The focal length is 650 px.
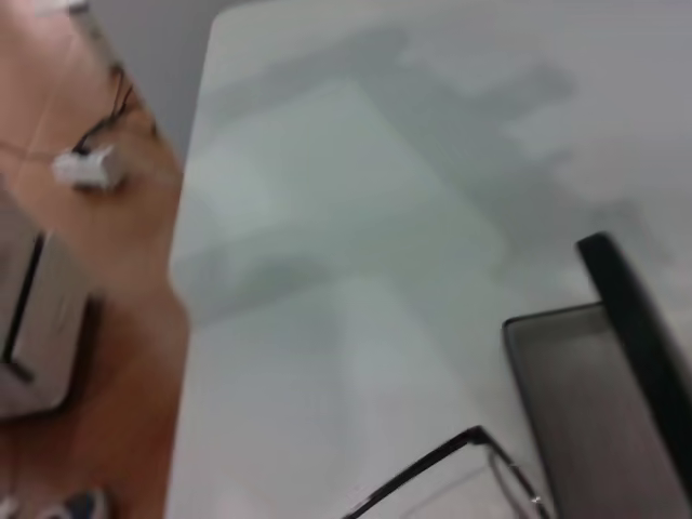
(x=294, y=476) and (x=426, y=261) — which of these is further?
(x=426, y=261)

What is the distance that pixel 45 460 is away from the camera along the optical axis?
1.278 metres

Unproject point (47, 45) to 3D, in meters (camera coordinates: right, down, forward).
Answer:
(-1.116, -0.789, 2.409)

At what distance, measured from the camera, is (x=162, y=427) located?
127.7 centimetres

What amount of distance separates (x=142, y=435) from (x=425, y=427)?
1.041 metres

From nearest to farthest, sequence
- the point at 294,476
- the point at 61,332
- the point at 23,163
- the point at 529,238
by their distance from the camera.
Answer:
the point at 294,476
the point at 529,238
the point at 61,332
the point at 23,163

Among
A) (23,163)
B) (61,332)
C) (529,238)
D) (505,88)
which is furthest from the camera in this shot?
(23,163)

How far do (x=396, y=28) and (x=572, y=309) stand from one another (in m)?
0.382

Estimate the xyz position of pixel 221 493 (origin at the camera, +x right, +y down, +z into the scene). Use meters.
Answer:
(-0.073, 0.128, 0.366)

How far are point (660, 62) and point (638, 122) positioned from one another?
9.0 centimetres

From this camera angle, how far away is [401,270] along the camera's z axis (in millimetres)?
443

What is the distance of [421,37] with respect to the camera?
2.092 feet

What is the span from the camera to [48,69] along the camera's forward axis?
229.2cm

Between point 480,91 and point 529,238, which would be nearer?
point 529,238

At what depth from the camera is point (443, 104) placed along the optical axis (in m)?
0.557

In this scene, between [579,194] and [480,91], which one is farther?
[480,91]

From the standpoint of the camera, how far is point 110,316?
149.6 centimetres

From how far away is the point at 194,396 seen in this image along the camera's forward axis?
16.13 inches

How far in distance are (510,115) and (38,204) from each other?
5.310ft

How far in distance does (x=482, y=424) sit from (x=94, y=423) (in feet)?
3.739

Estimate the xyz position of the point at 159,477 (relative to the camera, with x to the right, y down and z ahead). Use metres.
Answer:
(-0.353, 0.392, 1.203)

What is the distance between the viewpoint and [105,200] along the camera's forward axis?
1.775m

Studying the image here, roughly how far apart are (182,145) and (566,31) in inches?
20.33
